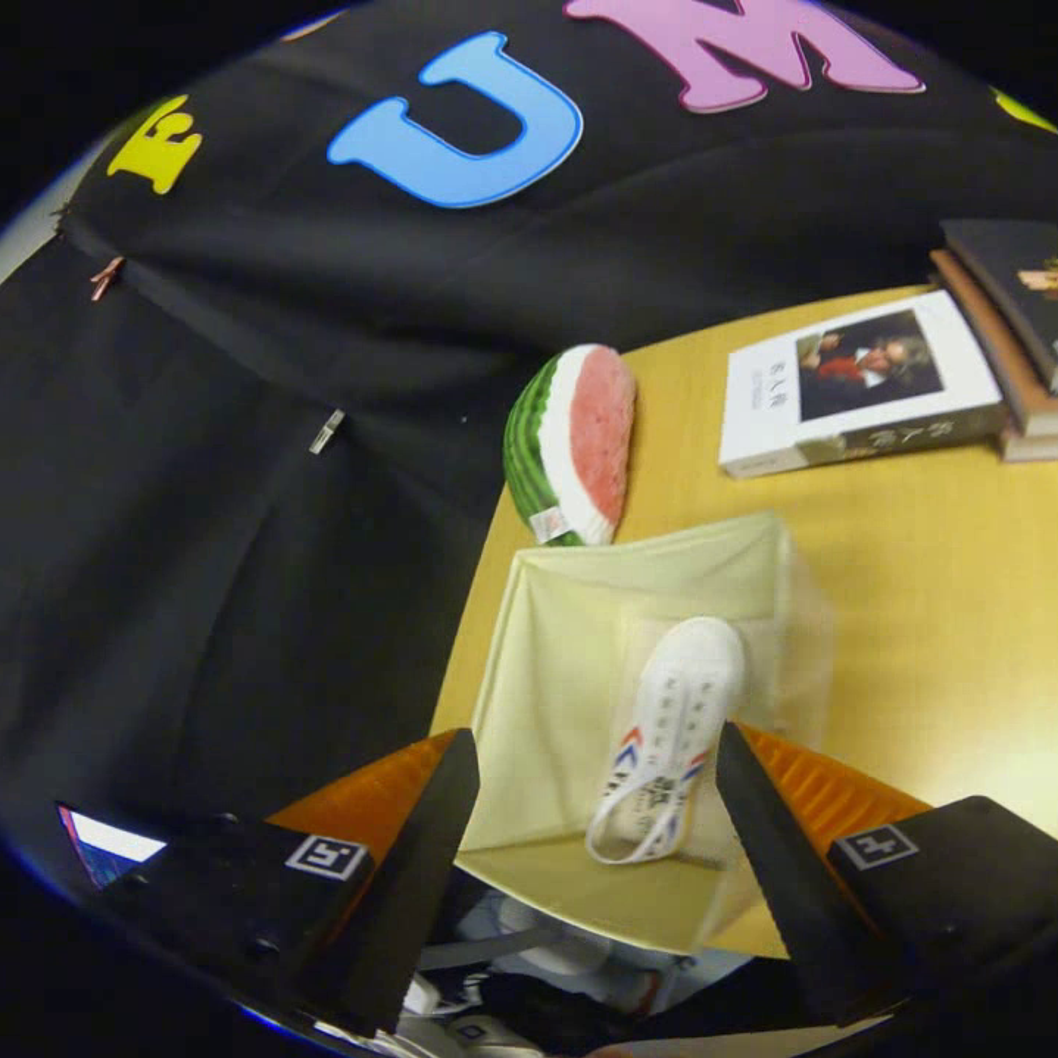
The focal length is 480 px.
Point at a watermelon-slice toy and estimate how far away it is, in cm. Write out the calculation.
Location: (574, 442)
Endpoints: (505, 438), (628, 450)
Size in pixels = sqrt((628 - 505)^2 + (450 - 438)^2) = 124 px
True size: about 13.8 cm
Distance from the camera = focal length * true size / size in pixels = 480 * 13.8 / 124 = 53.4 cm
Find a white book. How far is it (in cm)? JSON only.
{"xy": [858, 383], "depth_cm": 36.0}
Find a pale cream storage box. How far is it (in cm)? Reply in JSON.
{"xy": [564, 648], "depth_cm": 39.5}
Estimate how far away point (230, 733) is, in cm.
64.8
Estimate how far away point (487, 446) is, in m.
1.06
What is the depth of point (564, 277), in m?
0.63
